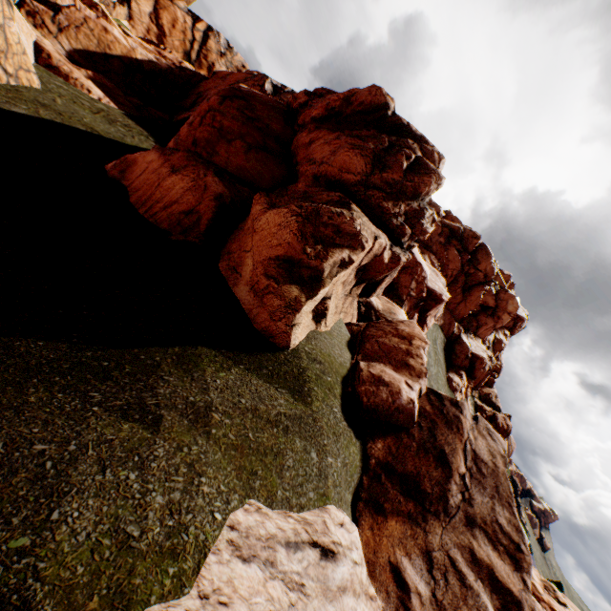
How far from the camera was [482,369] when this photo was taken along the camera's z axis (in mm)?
47750

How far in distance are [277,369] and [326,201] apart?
4712 millimetres

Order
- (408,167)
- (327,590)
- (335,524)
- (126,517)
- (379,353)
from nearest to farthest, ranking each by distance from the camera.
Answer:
(126,517), (327,590), (335,524), (379,353), (408,167)

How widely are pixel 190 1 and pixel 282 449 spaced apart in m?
70.9

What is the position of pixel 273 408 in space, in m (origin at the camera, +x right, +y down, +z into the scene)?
(-0.46, 1.47, 4.36)

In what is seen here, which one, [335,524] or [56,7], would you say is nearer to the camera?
[335,524]

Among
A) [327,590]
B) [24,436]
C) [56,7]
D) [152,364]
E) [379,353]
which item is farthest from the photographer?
[56,7]

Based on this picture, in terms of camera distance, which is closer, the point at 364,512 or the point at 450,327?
the point at 364,512

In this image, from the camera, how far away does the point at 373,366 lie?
6.69 meters

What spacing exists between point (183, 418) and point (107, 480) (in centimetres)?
95

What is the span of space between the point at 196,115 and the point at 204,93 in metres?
23.2

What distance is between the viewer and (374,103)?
9289 millimetres

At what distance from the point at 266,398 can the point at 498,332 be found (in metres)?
73.9

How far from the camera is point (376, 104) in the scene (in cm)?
933

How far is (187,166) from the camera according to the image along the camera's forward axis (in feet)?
33.3

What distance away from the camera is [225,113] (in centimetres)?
1095

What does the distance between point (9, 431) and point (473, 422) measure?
770cm

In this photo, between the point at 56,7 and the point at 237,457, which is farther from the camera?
the point at 56,7

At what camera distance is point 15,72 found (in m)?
15.8

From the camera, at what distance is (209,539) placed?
2.82 m

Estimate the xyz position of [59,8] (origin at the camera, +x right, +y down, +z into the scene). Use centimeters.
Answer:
(-1814, -2195, 2255)

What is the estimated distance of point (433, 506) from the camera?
4863 millimetres

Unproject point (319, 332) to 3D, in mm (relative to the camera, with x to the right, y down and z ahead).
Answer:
(312, 613, 6887)
